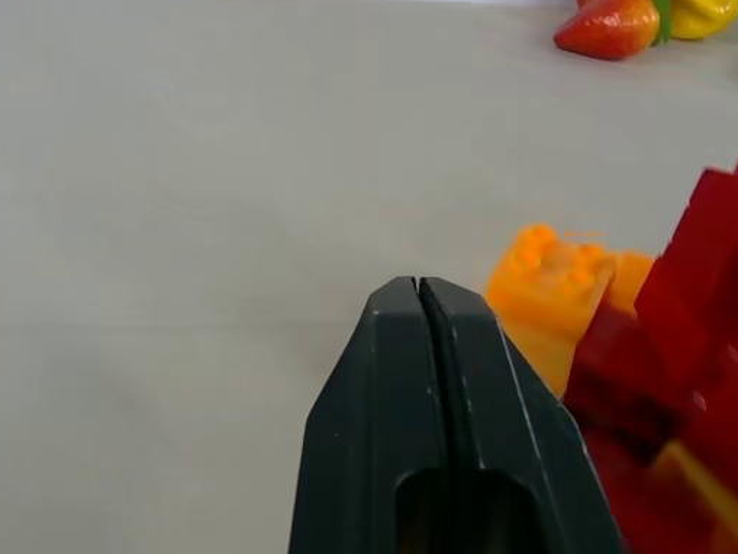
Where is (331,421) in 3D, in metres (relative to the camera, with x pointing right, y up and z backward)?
(-0.004, -0.016, -0.064)

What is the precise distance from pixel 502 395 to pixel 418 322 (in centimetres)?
1.5

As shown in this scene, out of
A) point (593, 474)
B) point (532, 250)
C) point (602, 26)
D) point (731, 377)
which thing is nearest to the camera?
point (593, 474)

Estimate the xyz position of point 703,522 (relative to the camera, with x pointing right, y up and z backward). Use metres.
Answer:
(0.070, -0.052, -0.119)

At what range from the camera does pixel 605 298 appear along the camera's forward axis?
6.20 inches

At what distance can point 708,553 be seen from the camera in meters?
0.115

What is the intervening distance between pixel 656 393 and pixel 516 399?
88mm

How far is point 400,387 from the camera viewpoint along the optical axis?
0.065 meters

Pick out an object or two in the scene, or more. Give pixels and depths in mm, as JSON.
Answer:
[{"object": "orange brick", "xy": [553, 292], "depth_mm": 159}]

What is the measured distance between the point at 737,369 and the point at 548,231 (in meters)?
0.075

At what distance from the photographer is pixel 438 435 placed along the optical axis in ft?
0.200

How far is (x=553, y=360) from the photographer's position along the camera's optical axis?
6.07 inches

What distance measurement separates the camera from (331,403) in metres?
0.066

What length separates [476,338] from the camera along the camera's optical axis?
72 millimetres

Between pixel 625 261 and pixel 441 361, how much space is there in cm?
12.1

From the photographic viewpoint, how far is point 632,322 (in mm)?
150

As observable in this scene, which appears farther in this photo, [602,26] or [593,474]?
[602,26]

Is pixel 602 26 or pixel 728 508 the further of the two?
pixel 602 26
